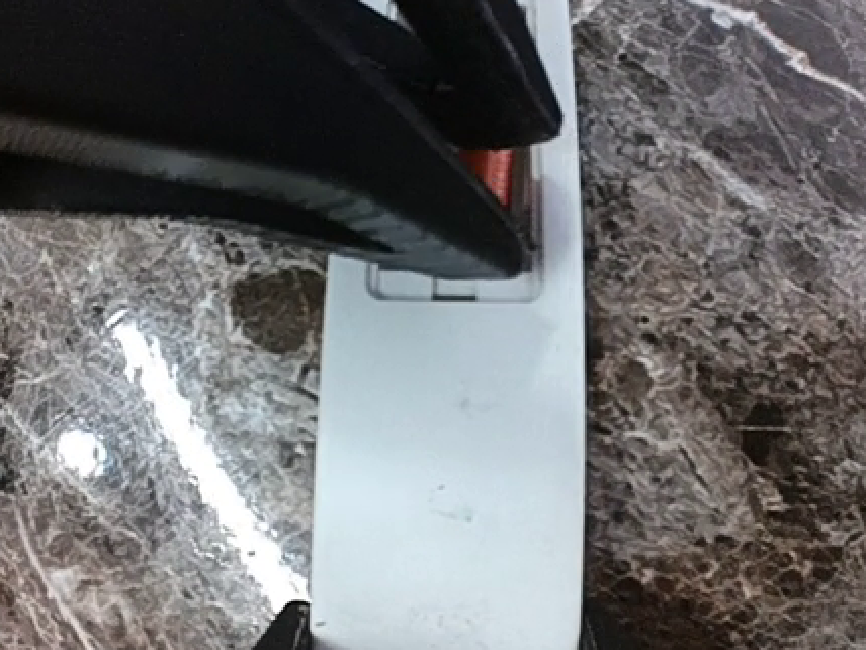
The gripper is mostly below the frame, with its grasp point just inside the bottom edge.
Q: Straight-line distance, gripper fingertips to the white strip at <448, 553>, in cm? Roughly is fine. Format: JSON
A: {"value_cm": 2}
